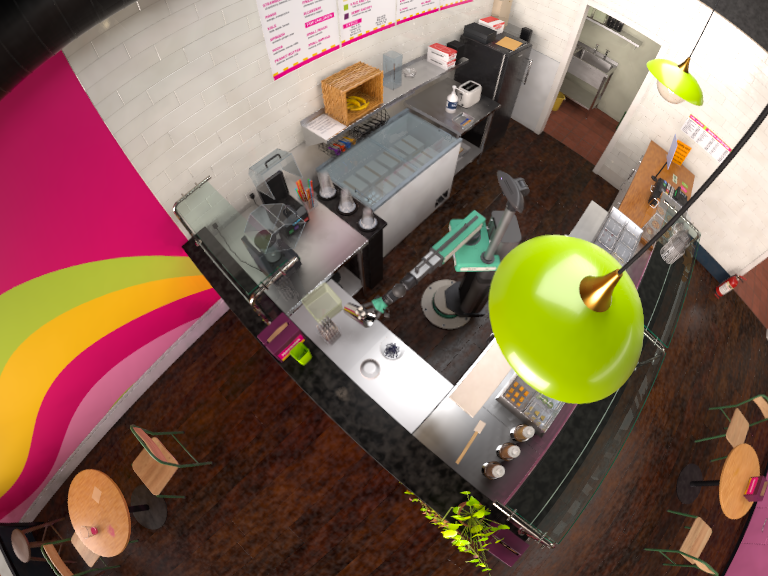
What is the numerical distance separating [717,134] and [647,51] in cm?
211.4

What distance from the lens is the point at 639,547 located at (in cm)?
211.2

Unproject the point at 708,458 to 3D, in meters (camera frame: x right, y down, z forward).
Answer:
(3.523, 1.851, 2.403)

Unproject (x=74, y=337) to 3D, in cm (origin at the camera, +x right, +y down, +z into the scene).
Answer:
(-217.0, 34.7, 182.2)

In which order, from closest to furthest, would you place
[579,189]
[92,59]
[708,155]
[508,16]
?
[92,59]
[708,155]
[508,16]
[579,189]

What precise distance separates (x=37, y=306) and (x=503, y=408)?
2.93 meters

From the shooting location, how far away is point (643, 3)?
202.0 centimetres

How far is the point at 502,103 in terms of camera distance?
3421 millimetres

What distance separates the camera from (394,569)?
2215 mm

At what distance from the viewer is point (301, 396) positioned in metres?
2.85

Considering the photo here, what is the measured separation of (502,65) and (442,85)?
681mm

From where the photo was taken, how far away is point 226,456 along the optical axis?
259.5 centimetres

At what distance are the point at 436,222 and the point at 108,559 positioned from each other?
4.92 metres

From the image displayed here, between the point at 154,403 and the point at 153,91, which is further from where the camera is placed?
the point at 154,403

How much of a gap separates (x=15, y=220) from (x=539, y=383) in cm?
229.0

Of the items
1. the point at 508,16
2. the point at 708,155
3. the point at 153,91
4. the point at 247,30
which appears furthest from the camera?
the point at 508,16

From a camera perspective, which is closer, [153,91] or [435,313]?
[153,91]

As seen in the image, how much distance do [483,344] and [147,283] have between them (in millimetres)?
2776

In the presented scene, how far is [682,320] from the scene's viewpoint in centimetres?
310.6

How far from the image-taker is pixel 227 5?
1333mm

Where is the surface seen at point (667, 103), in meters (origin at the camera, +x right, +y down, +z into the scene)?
(3.050, -1.985, 2.611)

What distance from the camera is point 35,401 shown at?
168.9 centimetres
